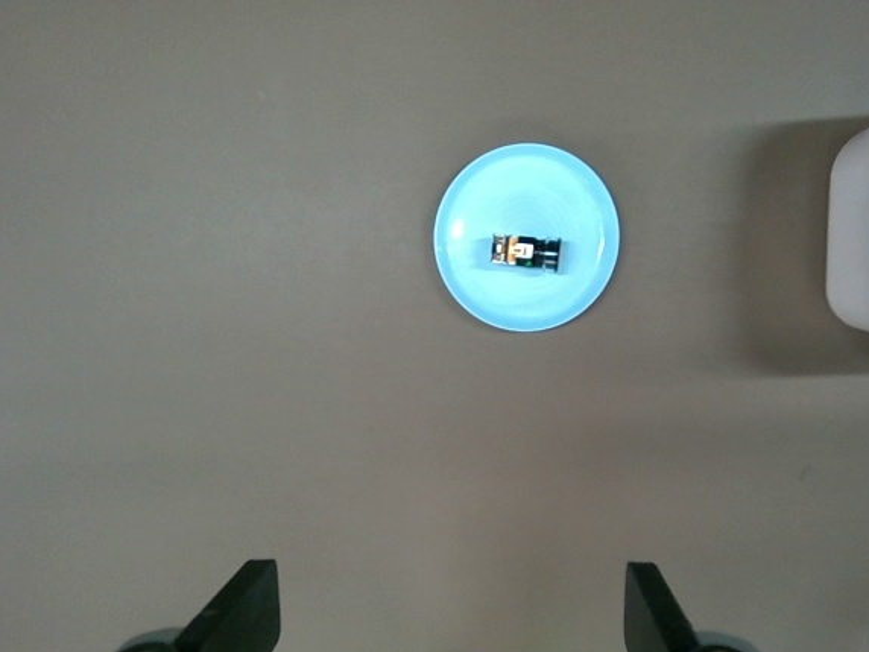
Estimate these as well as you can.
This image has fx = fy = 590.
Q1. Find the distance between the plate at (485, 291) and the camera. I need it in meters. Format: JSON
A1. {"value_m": 0.616}

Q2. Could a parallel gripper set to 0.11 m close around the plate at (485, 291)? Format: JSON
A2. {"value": false}

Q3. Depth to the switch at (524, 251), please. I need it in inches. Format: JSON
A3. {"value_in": 22.8}

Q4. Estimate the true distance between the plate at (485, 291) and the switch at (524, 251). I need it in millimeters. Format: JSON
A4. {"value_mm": 63}

